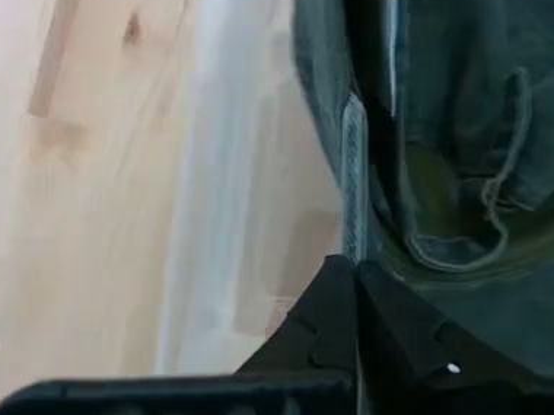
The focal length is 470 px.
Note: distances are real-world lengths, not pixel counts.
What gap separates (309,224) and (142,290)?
0.117 m

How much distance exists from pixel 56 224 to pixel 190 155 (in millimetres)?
93

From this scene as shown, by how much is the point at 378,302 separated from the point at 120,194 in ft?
0.852

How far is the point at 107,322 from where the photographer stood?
309 millimetres

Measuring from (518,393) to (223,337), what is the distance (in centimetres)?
29.2

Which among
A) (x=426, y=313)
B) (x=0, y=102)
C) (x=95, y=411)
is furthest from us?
(x=0, y=102)

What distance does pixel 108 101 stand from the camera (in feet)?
1.022

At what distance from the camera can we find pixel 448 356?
6.2 cm

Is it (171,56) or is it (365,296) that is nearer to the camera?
(365,296)

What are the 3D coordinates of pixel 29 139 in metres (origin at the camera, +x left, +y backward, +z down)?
(0.153, -0.306, -0.043)

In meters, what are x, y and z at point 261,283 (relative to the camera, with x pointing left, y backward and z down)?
(0.009, -0.319, 0.051)

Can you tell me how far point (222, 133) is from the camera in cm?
31.8

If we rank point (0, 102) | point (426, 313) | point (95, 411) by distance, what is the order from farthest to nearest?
1. point (0, 102)
2. point (426, 313)
3. point (95, 411)

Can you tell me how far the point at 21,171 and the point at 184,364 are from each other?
15.9 centimetres

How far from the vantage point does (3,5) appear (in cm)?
30.6

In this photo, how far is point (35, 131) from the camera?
0.307 meters

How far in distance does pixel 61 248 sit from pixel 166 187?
0.244ft

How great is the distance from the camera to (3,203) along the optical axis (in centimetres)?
30.4

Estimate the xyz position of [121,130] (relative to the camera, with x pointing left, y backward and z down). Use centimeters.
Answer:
(9.9, -31.2, -5.0)

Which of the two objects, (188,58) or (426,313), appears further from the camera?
(188,58)

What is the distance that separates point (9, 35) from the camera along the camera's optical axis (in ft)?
1.004

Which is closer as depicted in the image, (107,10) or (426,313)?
(426,313)

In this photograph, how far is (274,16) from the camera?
324mm
